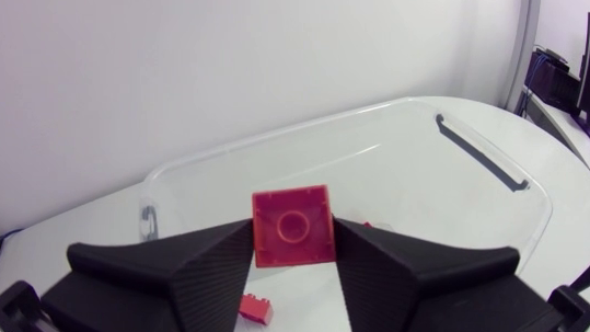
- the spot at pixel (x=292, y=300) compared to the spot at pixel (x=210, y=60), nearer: spot at pixel (x=292, y=300)
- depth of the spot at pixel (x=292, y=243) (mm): 97
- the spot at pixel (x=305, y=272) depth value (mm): 283
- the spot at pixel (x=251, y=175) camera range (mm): 193
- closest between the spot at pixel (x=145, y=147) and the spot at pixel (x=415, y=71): spot at pixel (x=145, y=147)
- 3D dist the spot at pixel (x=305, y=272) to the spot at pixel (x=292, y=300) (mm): 41
